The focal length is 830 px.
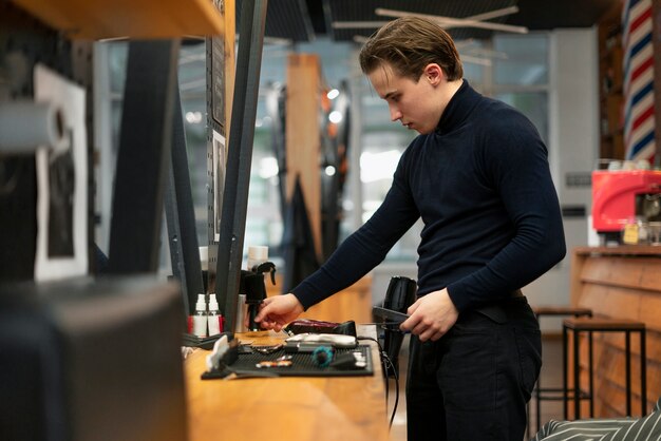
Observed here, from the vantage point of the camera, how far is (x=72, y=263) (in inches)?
38.0

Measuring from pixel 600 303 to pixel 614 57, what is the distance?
16.7 feet

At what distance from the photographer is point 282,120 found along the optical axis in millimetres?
7020

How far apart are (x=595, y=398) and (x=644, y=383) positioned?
3.56 ft

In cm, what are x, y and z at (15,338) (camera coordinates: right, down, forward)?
(-26, 10, 67)

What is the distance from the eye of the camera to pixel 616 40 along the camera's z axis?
909 cm

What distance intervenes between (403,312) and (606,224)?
365 centimetres

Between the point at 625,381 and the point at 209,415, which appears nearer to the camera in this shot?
the point at 209,415

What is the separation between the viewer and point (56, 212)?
3.10 feet

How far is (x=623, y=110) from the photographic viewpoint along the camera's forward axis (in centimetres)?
899

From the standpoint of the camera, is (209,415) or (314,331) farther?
(314,331)

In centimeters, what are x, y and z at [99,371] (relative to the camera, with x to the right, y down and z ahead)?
(-20, 13, 72)

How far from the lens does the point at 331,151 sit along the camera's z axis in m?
7.54

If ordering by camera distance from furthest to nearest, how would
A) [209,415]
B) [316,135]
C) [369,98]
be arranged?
1. [369,98]
2. [316,135]
3. [209,415]

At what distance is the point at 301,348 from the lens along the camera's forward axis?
1.66 metres

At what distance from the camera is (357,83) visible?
10.2 metres

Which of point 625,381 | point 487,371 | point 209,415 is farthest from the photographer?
point 625,381

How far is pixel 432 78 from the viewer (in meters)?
1.89

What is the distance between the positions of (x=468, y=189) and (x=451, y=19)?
633cm

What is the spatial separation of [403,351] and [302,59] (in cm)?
278

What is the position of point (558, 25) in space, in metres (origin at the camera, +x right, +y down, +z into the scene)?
(2.59, -2.22, 9.43)

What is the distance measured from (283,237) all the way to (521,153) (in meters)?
4.64

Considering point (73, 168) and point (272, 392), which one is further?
point (272, 392)
